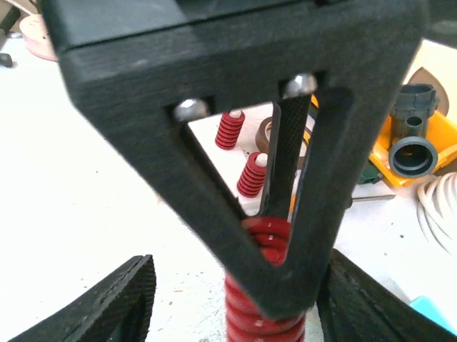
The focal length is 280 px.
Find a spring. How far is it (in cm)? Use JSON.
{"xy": [230, 125], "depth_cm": 35.1}
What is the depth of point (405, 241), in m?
0.38
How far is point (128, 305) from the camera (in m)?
0.07
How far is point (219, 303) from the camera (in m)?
0.26
